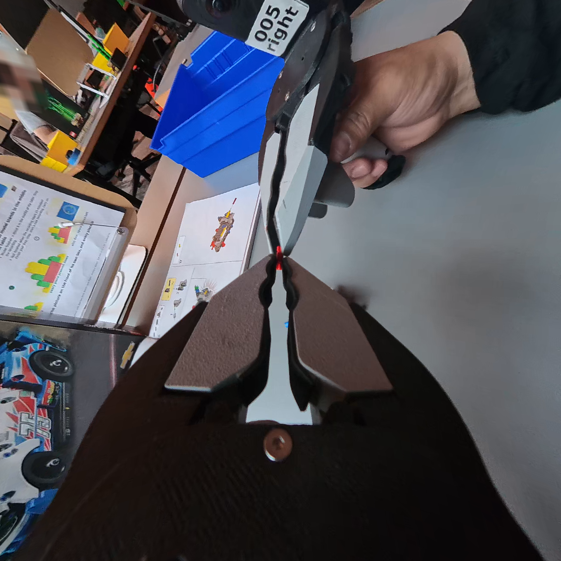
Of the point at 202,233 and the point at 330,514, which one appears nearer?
the point at 330,514

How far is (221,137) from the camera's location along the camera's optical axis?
1.228 ft

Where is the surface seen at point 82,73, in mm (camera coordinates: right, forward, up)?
(-1169, 1391, 1224)

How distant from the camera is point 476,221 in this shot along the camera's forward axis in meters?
0.192

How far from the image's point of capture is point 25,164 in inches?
15.91

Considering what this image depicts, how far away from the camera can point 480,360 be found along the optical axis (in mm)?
165

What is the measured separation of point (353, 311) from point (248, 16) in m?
0.200

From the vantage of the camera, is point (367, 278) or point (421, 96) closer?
point (421, 96)

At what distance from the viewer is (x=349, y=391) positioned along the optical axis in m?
0.064

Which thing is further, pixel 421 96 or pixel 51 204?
pixel 51 204

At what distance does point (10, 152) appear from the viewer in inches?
66.76

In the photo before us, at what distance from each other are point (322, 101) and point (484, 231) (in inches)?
6.35

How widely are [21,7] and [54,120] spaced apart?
0.455 m

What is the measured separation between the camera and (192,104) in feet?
1.568

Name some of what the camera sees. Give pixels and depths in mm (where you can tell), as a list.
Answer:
- grey table (425, 303): 194 mm
- small red pin (278, 262)
- blue bin (218, 109): 325 mm

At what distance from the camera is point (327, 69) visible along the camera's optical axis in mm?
136

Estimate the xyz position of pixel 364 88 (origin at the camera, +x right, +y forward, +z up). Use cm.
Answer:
(5.6, 15.6, 12.8)

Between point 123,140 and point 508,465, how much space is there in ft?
8.139
